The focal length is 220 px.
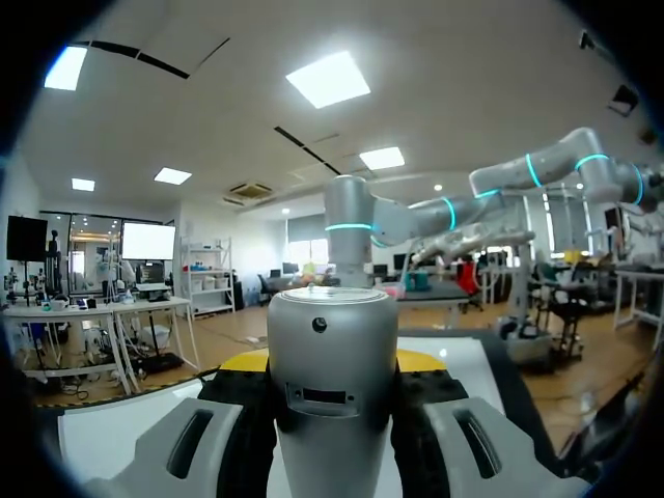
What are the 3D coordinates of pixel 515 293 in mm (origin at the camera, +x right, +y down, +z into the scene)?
(1727, 355, 1598)

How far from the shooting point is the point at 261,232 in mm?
6023

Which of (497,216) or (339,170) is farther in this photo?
(339,170)

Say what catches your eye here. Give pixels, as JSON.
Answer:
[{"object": "probe", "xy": [332, 354]}]

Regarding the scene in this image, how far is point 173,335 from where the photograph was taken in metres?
2.439

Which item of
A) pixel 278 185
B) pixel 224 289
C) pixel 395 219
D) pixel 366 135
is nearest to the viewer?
pixel 395 219

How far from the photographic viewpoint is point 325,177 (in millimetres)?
3951

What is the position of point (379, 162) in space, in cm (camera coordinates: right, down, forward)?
(67.1, -150.3, 323.9)

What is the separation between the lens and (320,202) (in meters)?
5.010

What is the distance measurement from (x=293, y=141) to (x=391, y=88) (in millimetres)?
1437

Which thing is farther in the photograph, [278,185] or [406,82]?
[278,185]

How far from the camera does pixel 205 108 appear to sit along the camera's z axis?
157.5 centimetres

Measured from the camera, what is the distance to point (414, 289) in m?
1.864

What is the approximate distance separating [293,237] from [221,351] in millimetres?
4082

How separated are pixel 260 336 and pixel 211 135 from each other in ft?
9.424

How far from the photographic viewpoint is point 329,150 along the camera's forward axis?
9.569ft

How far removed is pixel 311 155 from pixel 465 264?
3.330 metres

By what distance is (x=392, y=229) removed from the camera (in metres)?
0.480
